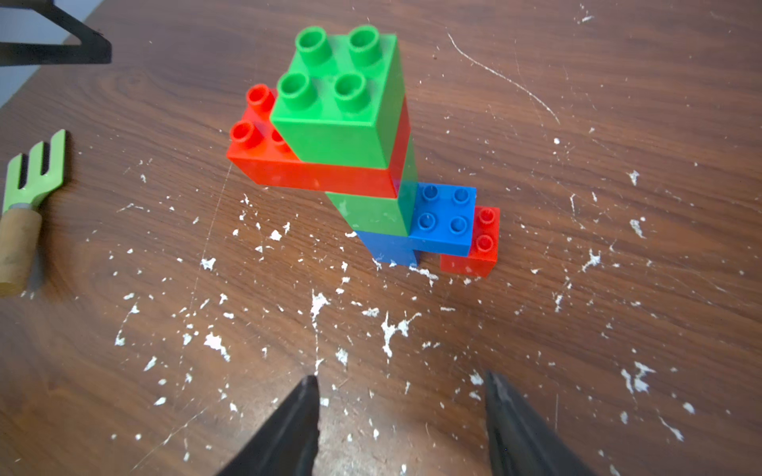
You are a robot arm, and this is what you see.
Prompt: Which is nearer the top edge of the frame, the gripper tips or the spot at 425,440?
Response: The gripper tips are nearer the top of the frame than the spot at 425,440.

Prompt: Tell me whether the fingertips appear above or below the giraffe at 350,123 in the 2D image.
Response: In the 2D image, the fingertips are below the giraffe at 350,123.

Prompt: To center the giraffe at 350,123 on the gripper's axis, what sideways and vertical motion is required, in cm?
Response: Go 1.2cm to the left and 8.2cm up.

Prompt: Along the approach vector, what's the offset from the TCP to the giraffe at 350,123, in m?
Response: Around 0.015m to go.

